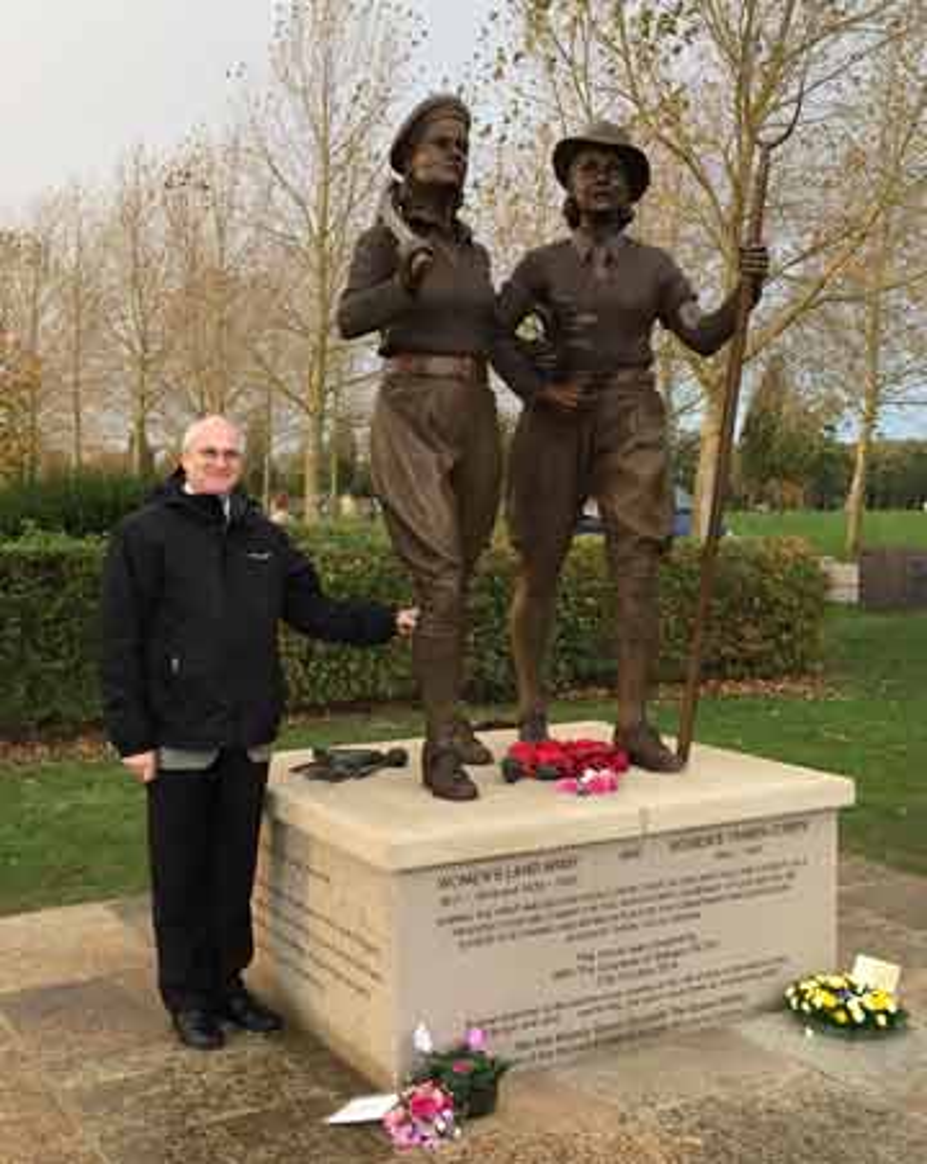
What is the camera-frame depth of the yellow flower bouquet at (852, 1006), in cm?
443.8
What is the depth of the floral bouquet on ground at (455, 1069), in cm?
384.0
